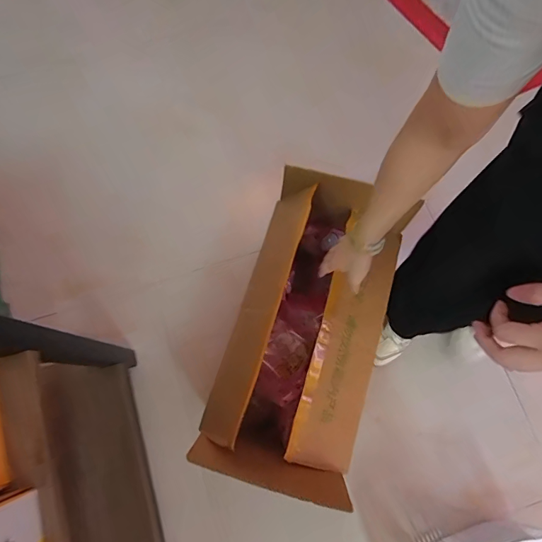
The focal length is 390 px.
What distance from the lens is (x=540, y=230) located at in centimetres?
55.5

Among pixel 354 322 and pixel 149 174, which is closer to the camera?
pixel 354 322

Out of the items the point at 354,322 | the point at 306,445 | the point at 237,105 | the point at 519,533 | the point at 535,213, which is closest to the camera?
the point at 535,213

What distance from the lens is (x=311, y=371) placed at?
71.3 cm

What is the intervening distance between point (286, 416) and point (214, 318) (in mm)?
349

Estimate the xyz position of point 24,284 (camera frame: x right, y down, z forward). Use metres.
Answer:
(-0.637, 0.036, 1.016)

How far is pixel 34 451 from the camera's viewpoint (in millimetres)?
508

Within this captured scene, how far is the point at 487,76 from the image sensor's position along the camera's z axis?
30.2 cm

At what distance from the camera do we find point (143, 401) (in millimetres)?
954

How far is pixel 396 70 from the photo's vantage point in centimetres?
147.0

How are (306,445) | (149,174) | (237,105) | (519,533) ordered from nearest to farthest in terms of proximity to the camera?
(306,445) → (519,533) → (149,174) → (237,105)

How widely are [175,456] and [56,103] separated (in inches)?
49.52

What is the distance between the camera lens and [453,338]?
92.9 cm

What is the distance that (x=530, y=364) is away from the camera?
353mm

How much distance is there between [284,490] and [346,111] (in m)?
1.320

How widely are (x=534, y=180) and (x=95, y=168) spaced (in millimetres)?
973

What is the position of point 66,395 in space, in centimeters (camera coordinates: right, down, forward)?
(-42.9, 26.1, 82.4)

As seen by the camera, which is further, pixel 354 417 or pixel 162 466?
pixel 162 466

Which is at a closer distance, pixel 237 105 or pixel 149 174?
pixel 149 174

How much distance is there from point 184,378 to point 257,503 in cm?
33.8

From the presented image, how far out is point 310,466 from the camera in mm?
673

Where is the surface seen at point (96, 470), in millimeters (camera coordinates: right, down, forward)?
(-369, 422, 833)

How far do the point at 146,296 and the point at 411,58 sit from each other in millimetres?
1260
